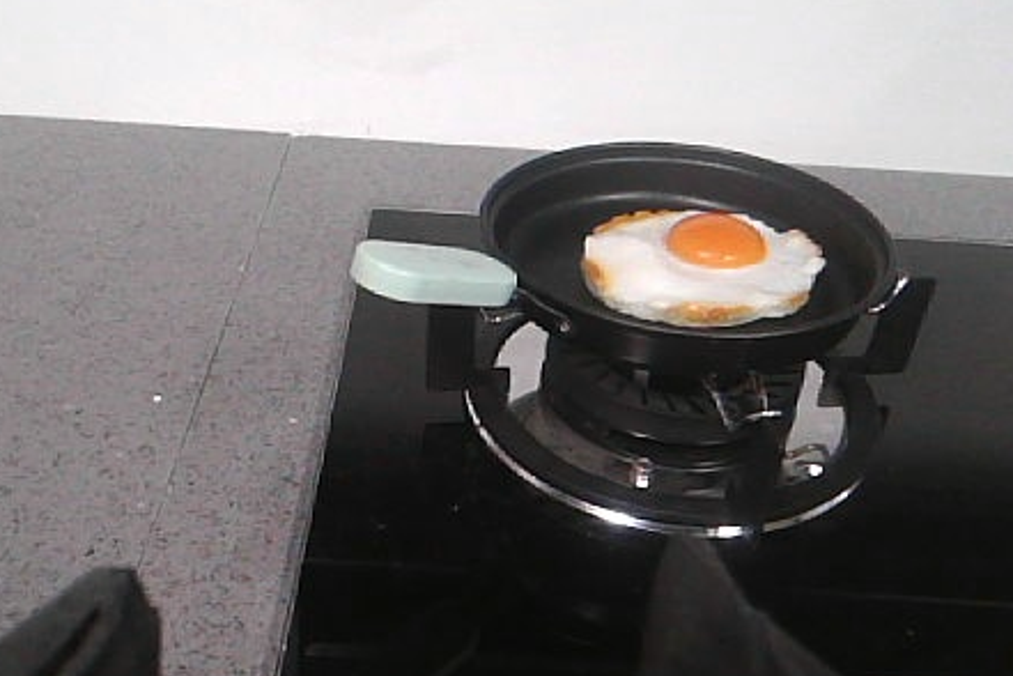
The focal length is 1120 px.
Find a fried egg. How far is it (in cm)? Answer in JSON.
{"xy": [662, 265], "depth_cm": 45.7}
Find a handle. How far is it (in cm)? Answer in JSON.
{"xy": [396, 270], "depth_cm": 36.2}
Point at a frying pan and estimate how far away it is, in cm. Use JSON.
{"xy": [540, 212], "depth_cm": 50.0}
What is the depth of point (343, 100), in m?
0.715
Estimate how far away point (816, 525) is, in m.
0.444
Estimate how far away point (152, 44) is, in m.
0.700
